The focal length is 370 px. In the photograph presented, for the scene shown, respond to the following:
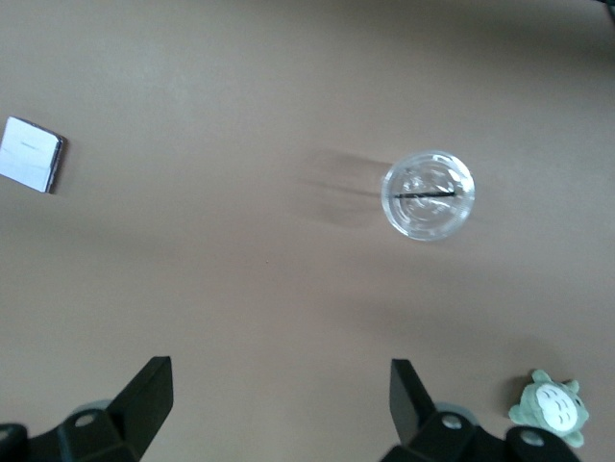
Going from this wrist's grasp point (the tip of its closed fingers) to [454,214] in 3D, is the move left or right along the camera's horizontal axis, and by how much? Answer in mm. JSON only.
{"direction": "right", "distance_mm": 168}

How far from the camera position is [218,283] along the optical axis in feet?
1.87

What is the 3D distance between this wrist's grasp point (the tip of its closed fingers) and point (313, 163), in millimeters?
405

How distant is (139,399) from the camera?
121mm

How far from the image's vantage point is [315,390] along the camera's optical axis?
60.1cm

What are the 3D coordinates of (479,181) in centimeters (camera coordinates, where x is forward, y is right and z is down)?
(53.8, 24.7, -7.4)

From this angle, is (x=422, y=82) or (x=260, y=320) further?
(x=260, y=320)

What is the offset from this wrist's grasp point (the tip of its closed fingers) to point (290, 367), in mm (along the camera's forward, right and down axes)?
(431, -20, 156)

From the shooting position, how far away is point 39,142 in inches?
20.52

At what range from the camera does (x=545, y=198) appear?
54.1 centimetres

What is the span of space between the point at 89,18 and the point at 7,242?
35.2 centimetres

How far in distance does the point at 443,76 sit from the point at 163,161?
41.4cm

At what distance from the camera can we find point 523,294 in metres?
0.57

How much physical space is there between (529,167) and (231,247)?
453 mm

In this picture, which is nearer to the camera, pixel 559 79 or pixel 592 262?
pixel 559 79

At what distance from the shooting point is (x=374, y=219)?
55.0 centimetres

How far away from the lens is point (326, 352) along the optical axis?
1.933 ft

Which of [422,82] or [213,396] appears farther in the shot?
[213,396]

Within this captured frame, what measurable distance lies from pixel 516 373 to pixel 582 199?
0.29 metres

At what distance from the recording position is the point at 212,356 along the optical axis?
59.3 cm

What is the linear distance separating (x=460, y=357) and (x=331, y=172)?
356 millimetres

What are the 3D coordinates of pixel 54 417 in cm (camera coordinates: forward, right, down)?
(61.7, -42.8, 30.9)

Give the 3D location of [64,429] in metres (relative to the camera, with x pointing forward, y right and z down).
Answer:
(0.100, -0.066, 0.053)

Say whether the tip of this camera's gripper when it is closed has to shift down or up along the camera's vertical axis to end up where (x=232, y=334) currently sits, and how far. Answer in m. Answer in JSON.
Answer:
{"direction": "down", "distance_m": 0.101}

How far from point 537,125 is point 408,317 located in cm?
33.4
